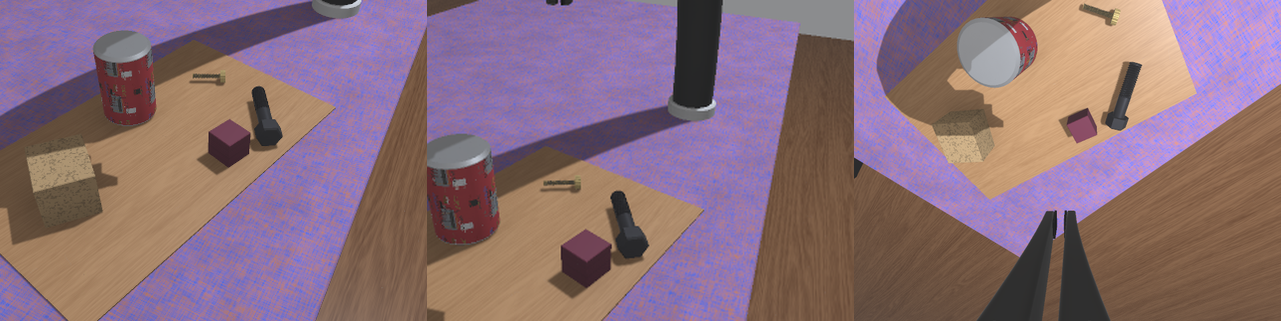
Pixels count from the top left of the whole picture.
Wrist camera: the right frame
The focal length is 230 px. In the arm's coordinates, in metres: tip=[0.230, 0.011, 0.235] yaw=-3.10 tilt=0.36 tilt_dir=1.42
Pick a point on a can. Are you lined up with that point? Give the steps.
Can: pixel (996, 49)
Going straight down, the gripper lands at: (1079, 97)
Offset right in the picture ≈ -0.087 m
Offset up in the picture ≈ 0.088 m
Picture right, in the arm's axes = (cos(yaw), sin(yaw)) = (cos(-3.10), sin(-3.10)) = (-0.999, -0.042)
Picture up, in the arm's axes = (-sin(yaw), cos(yaw)) = (0.042, -0.999)
Move = offset right × picture right + offset up × picture up = -0.087 × (-0.999, -0.042) + 0.088 × (0.042, -0.999) = (0.091, -0.084) m
Goal = tip + move = (0.230, 0.011) + (0.091, -0.084) = (0.321, -0.073) m
Length of the move = √(0.091² + (-0.084)²) = 0.124 m
Lined up (within 0.02 m)? 0.124 ≥ 0.02, so no
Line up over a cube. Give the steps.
Cube: pixel (1081, 125)
Going straight down, the gripper lands at: (1079, 97)
Offset right in the picture ≈ 0.006 m
Offset up in the picture ≈ -0.036 m
Picture right, in the arm's axes = (cos(yaw), sin(yaw)) = (cos(-3.10), sin(-3.10)) = (-0.999, -0.042)
Picture up, in the arm's axes = (-sin(yaw), cos(yaw)) = (0.042, -0.999)
Move = offset right × picture right + offset up × picture up = 0.006 × (-0.999, -0.042) + (-0.036) × (0.042, -0.999) = (-0.008, 0.036) m
Goal = tip + move = (0.230, 0.011) + (-0.008, 0.036) = (0.222, 0.047) m
Length of the move = √((-0.008)² + 0.036²) = 0.037 m
Lined up to begin with (within 0.02 m)? 0.037 ≥ 0.02, so no
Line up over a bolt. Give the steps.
Bolt: pixel (1123, 99)
Going straight down, the gripper lands at: (1079, 97)
Offset right in the picture ≈ 0.071 m
Offset up in the picture ≈ 0.004 m
Picture right, in the arm's axes = (cos(yaw), sin(yaw)) = (cos(-3.10), sin(-3.10)) = (-0.999, -0.042)
Picture up, in the arm's axes = (-sin(yaw), cos(yaw)) = (0.042, -0.999)
Move = offset right × picture right + offset up × picture up = 0.071 × (-0.999, -0.042) + 0.004 × (0.042, -0.999) = (-0.071, -0.007) m
Goal = tip + move = (0.230, 0.011) + (-0.071, -0.007) = (0.159, 0.004) m
Length of the move = √((-0.071)² + (-0.007)²) = 0.071 m
Lined up to begin with (within 0.02 m)? 0.071 ≥ 0.02, so no
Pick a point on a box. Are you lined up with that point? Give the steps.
Box: pixel (964, 135)
Going straight down, the gripper lands at: (1079, 97)
Offset right in the picture ≈ -0.185 m
Offset up in the picture ≈ -0.044 m
Picture right, in the arm's axes = (cos(yaw), sin(yaw)) = (cos(-3.10), sin(-3.10)) = (-0.999, -0.042)
Picture up, in the arm's axes = (-sin(yaw), cos(yaw)) = (0.042, -0.999)
Move = offset right × picture right + offset up × picture up = -0.185 × (-0.999, -0.042) + (-0.044) × (0.042, -0.999) = (0.183, 0.052) m
Goal = tip + move = (0.230, 0.011) + (0.183, 0.052) = (0.413, 0.063) m
Length of the move = √(0.183² + 0.052²) = 0.190 m
Lined up (within 0.02 m)? 0.190 ≥ 0.02, so no
